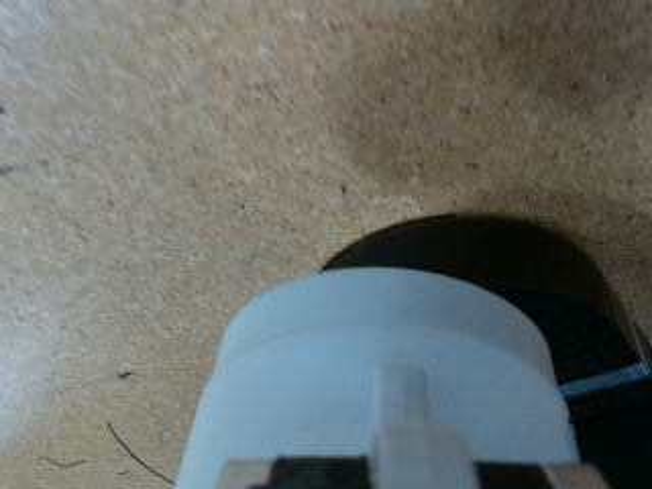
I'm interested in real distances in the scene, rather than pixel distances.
### How far are the spot at pixel 41,349 and the spot at pixel 428,190 from each other? No need to be exact.
Measured in 3D, the distance from the spot at pixel 41,349 to the spot at pixel 428,190 is 189 millimetres.

### Along the viewing direction, how far away is the spot at pixel 139,133? No need to be exact.
From the look of it, the spot at pixel 139,133 is 188 millimetres from the camera.

### For this image, determine the depth of the spot at pixel 428,190. No need to be exact.
The estimated depth of the spot at pixel 428,190 from the camera is 201 millimetres.

### Is the spot at pixel 249,290 nearer the camera than the spot at pixel 127,66 is?
no

### Report the point-to-point distance between the spot at pixel 127,66 and the spot at pixel 149,72. No need to be exact.
The Euclidean distance from the spot at pixel 127,66 to the spot at pixel 149,72 measures 6 millimetres.

### Does the spot at pixel 149,72 appear closer to the camera than the spot at pixel 41,349 in this picture?
yes

